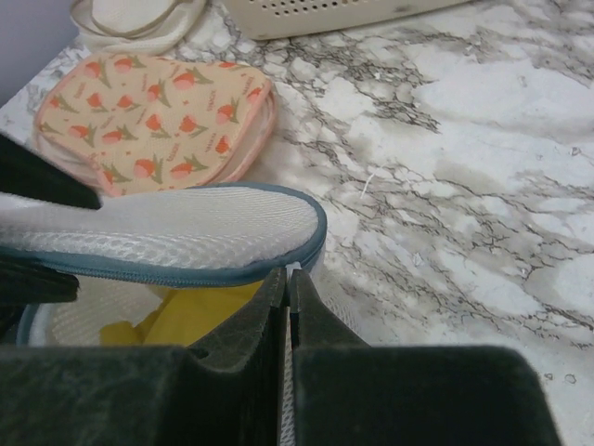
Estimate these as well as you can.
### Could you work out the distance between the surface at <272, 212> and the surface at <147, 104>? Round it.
approx 34 cm

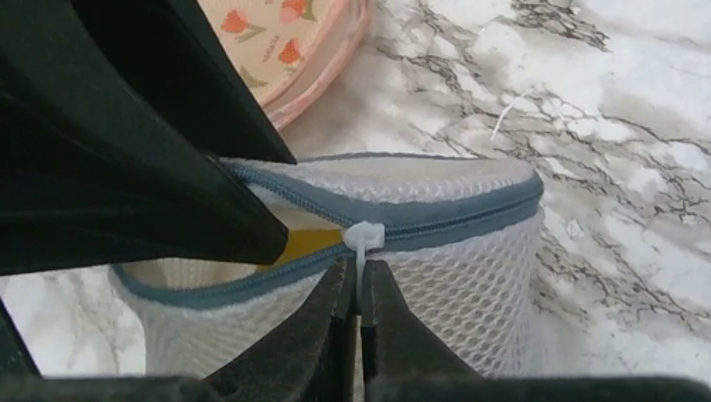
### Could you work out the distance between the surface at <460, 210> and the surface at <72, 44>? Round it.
approx 10 cm

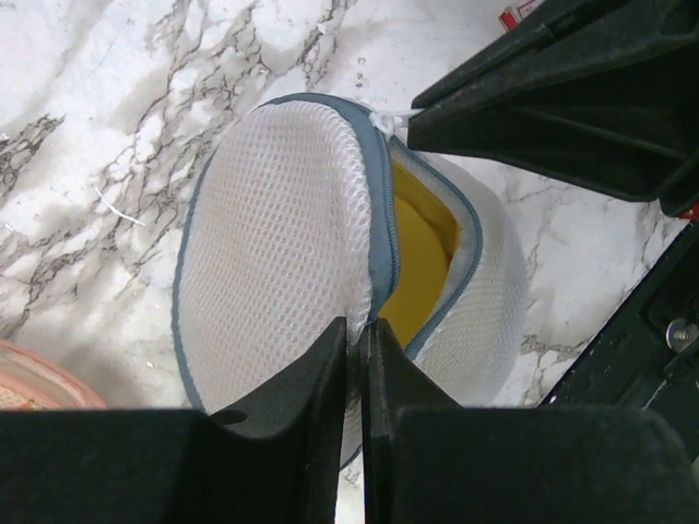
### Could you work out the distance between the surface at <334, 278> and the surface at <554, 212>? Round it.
approx 27 cm

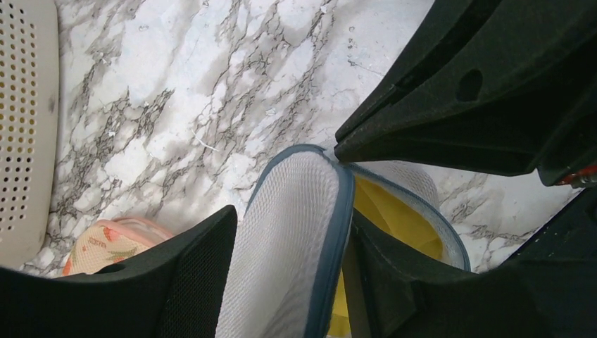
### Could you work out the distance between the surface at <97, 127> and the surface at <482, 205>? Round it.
approx 43 cm

